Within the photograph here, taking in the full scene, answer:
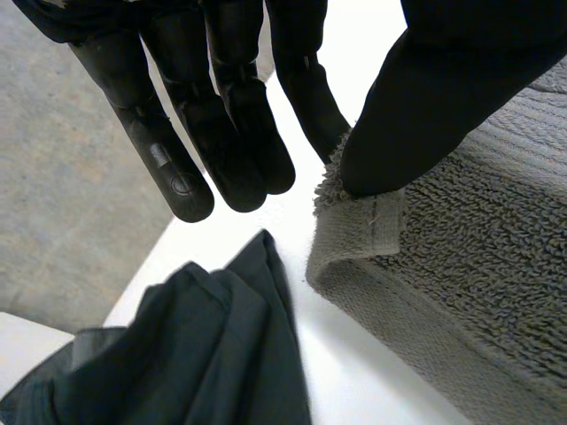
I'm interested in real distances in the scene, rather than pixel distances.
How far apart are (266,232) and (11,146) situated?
439 millimetres

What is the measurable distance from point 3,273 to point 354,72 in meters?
0.586

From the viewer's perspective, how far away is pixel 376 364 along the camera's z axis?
17.9 cm

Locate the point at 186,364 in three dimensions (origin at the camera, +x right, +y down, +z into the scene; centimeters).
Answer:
(-6.8, 10.4, 24.1)

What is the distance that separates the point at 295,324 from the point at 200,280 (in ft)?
0.321

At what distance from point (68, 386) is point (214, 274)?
0.137 meters

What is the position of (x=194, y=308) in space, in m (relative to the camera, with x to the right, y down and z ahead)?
(-0.071, 0.074, 0.275)

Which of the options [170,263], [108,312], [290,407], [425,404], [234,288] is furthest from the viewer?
[108,312]

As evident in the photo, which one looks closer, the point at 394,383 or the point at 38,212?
the point at 394,383

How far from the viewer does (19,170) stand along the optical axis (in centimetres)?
51.1

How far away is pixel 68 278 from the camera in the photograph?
57.4cm

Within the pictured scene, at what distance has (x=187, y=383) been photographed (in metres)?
0.233

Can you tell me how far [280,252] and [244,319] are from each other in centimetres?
7.3

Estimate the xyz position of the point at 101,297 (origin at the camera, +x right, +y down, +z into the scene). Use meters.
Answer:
(-0.320, 0.144, 0.604)

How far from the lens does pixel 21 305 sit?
1.812 ft

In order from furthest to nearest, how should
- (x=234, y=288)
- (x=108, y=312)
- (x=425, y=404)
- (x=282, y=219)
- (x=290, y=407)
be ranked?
(x=108, y=312) → (x=282, y=219) → (x=234, y=288) → (x=290, y=407) → (x=425, y=404)

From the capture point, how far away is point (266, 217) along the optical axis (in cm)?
34.9

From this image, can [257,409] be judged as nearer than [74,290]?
Yes

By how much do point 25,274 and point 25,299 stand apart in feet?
0.144

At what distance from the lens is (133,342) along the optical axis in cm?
23.5

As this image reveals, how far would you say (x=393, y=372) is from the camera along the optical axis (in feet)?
0.560

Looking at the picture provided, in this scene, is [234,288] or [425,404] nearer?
[425,404]

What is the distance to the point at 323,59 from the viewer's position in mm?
470
